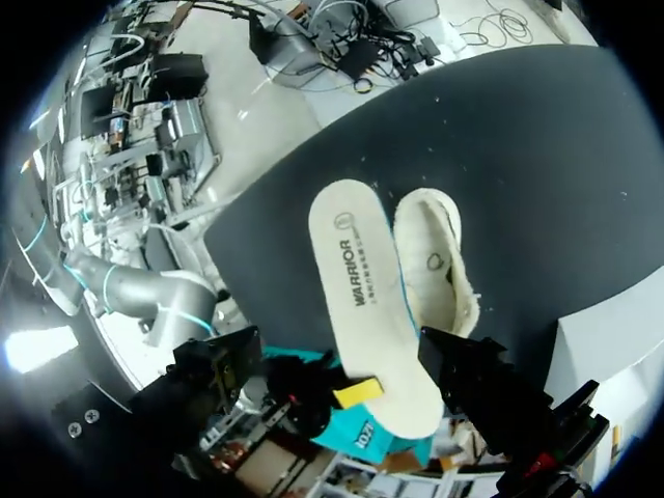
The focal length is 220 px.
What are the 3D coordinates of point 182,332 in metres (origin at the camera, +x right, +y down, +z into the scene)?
(-0.227, 0.113, 0.245)

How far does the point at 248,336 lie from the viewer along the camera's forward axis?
0.087 meters

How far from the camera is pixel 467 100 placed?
0.169 meters

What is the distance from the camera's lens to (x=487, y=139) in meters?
0.180

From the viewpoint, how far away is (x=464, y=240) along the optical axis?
0.802 ft

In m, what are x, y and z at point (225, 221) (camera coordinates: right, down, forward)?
(-0.274, -0.081, 0.480)

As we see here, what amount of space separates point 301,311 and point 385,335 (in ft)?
1.102

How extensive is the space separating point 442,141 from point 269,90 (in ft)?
4.394

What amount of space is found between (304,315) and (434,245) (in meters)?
0.322

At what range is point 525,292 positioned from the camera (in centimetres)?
21.9

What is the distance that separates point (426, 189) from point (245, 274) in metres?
0.465

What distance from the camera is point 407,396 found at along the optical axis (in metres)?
0.153

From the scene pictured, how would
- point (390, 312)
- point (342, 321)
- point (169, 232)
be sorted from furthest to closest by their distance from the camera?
point (169, 232) → point (342, 321) → point (390, 312)

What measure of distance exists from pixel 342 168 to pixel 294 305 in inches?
12.35

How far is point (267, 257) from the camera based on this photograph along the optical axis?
1.473 feet

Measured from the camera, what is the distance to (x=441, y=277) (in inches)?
10.63

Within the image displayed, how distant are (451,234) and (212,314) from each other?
1.189 feet

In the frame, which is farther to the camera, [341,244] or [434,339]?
[341,244]

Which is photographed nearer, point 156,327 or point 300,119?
point 156,327

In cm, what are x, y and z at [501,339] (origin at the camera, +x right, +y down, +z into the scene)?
(26.3, 13.7, 26.2)

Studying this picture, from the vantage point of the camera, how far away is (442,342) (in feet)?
0.273

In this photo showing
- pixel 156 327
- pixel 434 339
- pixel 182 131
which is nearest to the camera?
pixel 434 339

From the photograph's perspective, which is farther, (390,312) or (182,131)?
(182,131)
